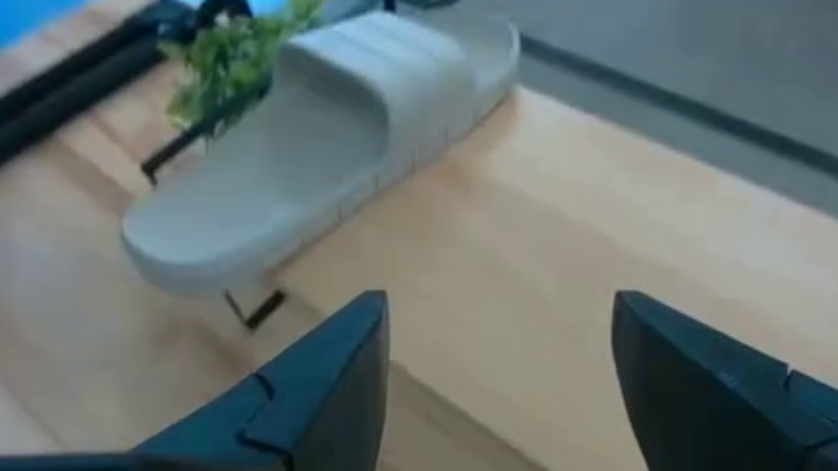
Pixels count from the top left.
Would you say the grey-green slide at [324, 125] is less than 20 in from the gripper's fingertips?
yep
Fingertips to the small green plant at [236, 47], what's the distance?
The fingertips are 42.6 cm from the small green plant at [236, 47].
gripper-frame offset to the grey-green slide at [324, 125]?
The hand-frame displacement from the fingertips to the grey-green slide at [324, 125] is 8.6 cm left, 2.5 cm down and 26.0 cm forward.
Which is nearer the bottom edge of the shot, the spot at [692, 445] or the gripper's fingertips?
The spot at [692, 445] is closer to the bottom edge than the gripper's fingertips.
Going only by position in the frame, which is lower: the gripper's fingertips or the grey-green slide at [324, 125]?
The gripper's fingertips are lower in the frame.
